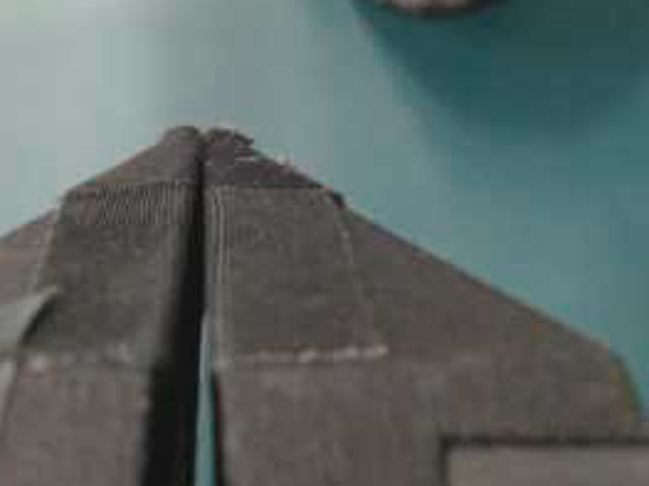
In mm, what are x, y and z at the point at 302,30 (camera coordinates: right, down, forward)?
(-7, -63, 474)

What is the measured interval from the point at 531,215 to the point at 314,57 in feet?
0.270

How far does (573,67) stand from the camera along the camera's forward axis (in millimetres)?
460

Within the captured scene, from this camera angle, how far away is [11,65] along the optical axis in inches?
18.63

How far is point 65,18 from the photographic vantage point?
48.2 centimetres

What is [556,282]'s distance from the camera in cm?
42.1

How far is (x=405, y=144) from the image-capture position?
448 mm

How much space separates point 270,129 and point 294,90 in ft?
0.052

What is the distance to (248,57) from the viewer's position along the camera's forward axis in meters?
0.469

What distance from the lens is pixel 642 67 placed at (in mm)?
459

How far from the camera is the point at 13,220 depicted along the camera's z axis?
44.1 cm

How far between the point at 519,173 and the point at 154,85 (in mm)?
109

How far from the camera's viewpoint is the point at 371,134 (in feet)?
1.479

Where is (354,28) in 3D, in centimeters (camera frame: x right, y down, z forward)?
(0.9, -6.4, 47.3)

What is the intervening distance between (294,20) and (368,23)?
0.022 metres

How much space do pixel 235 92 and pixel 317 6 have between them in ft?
0.131

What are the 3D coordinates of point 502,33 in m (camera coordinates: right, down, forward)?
(0.052, -0.061, 0.469)
